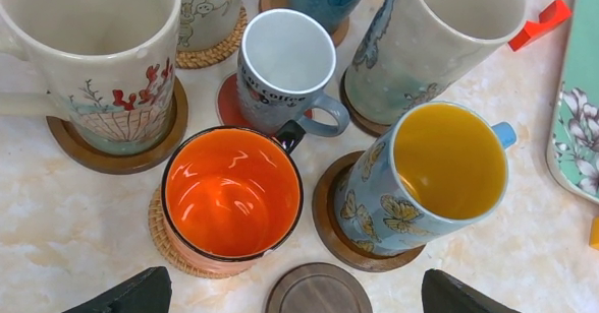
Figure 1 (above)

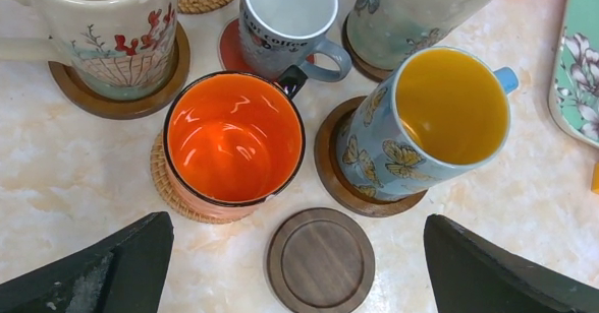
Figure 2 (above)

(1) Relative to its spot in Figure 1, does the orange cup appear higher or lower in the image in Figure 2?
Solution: higher
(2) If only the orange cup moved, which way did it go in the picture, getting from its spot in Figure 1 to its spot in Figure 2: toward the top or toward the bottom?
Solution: toward the top
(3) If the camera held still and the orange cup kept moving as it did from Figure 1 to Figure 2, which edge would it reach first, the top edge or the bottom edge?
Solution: the top edge
